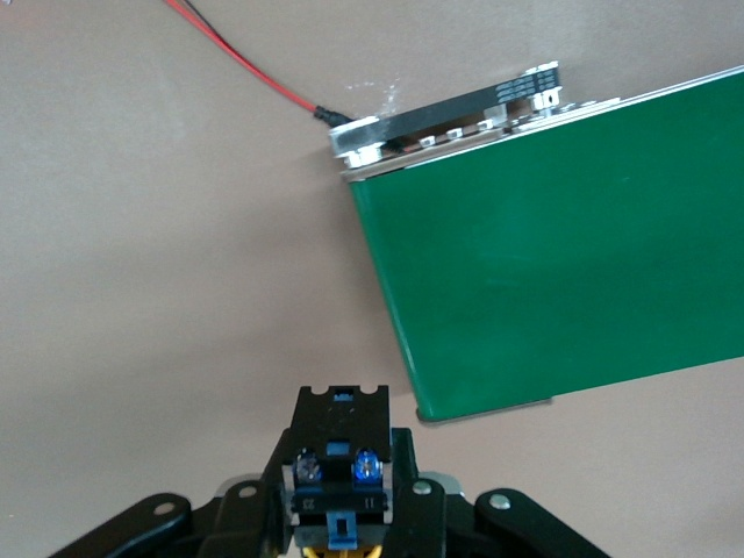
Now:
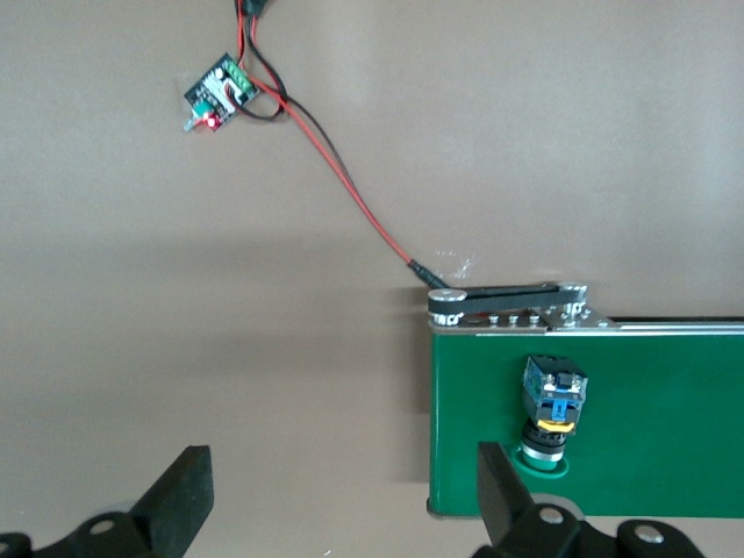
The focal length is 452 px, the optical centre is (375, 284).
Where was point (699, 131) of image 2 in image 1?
out of view
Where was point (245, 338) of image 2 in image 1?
[157, 269]
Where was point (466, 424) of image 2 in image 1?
[431, 298]
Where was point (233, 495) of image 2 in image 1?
[213, 452]
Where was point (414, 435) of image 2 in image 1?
[394, 335]
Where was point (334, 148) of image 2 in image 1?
out of view
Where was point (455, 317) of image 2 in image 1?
[372, 152]
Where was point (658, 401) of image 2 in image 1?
[696, 195]
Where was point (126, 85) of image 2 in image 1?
out of view
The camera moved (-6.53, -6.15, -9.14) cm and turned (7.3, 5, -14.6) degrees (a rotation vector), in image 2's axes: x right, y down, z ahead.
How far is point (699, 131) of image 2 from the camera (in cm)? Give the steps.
Same point in image 1: out of view, so can't triangulate
Depth by eye ≈ 34.8 cm
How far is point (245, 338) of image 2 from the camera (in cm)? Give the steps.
Same point in image 1: (157, 269)
Lens distortion: small
With the camera's turn undone = (157, 269) rotated by (-7.3, -5, 14.6) degrees = (112, 265)
Shift in x = 112 − 245 = -133 px
Pixels from centre = 112 − 375 = -263 px
Depth = (focal length × move right − pixels from centre × move ahead) ÷ shift = (452 × (-6.53) − (-263) × (-9.14)) ÷ (-133) = (-2951.56 − 2403.82) ÷ (-133) = -5355.38 ÷ (-133) = 40.3 cm
